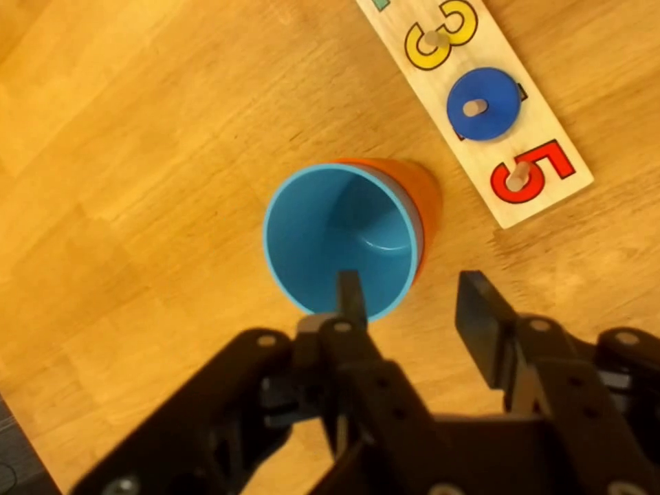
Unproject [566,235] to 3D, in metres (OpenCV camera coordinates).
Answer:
(0.136, -0.007, 0.291)

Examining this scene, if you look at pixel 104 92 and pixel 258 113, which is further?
pixel 104 92

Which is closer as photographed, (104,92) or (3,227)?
(104,92)

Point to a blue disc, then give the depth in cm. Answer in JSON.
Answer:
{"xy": [484, 103], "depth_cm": 26.3}

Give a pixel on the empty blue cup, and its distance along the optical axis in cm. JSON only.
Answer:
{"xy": [331, 227], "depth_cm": 31.5}

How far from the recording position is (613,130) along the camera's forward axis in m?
0.268

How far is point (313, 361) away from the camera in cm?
12.0

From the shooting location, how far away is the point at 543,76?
273 mm

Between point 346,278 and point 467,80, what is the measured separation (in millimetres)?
162

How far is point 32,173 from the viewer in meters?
0.456

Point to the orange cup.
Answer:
[427,196]

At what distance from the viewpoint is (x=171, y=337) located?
1.459ft

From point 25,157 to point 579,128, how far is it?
0.447 metres

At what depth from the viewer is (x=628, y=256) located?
282mm

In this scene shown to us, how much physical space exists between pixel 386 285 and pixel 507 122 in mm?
108

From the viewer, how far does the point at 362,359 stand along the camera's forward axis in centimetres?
10.8

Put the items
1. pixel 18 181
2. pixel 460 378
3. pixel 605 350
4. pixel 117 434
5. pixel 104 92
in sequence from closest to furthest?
pixel 605 350 → pixel 460 378 → pixel 104 92 → pixel 18 181 → pixel 117 434

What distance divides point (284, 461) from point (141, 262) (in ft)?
0.689

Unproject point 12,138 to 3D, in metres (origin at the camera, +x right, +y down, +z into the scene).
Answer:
(-0.287, -0.098, 0.454)

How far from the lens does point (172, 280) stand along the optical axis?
42.5 cm
